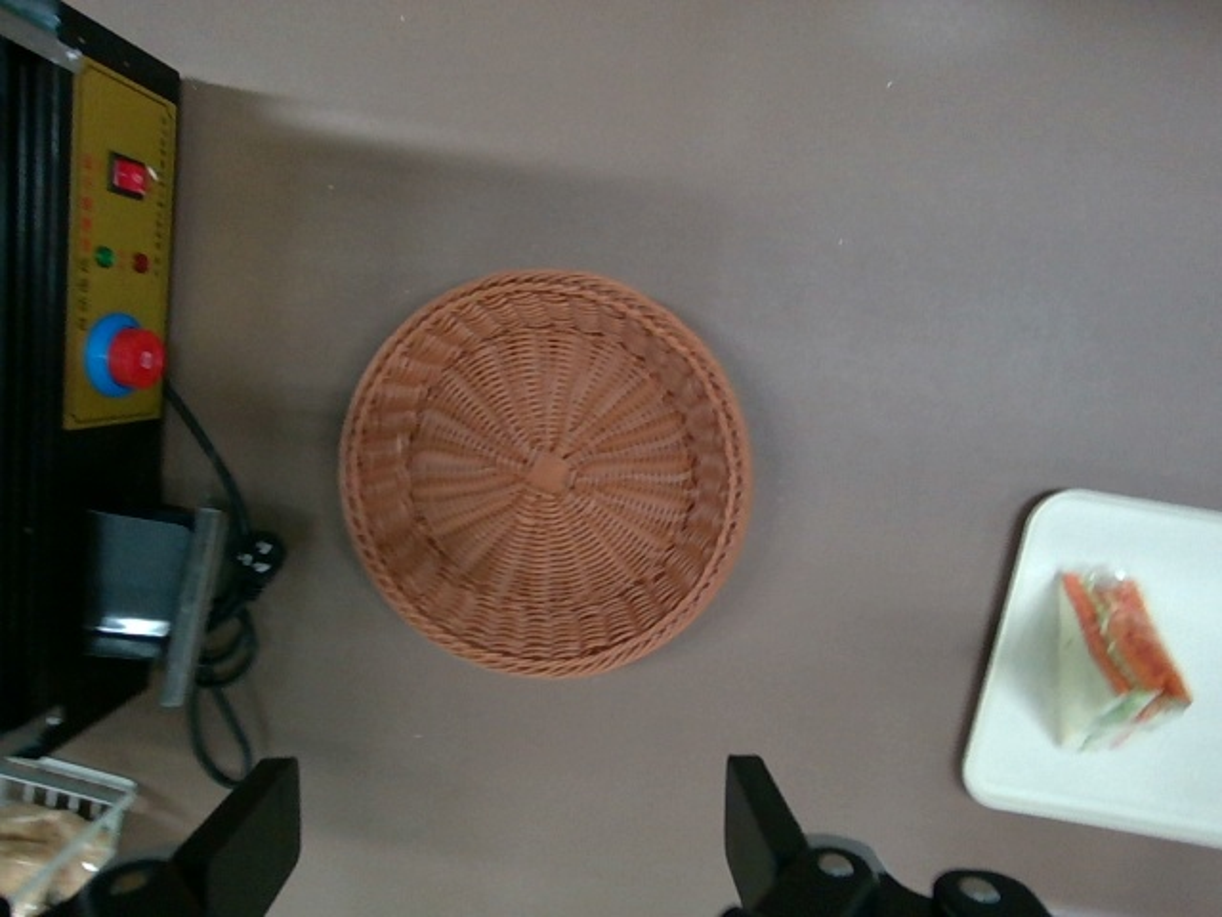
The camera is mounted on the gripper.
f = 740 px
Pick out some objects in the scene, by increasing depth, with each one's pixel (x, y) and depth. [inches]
wrapped sandwich: [1119, 681]; 19.5 in
brown wicker basket: [545, 472]; 21.8 in
white square plate: [1167, 782]; 23.3 in
white wire basket: [102, 799]; 23.9 in

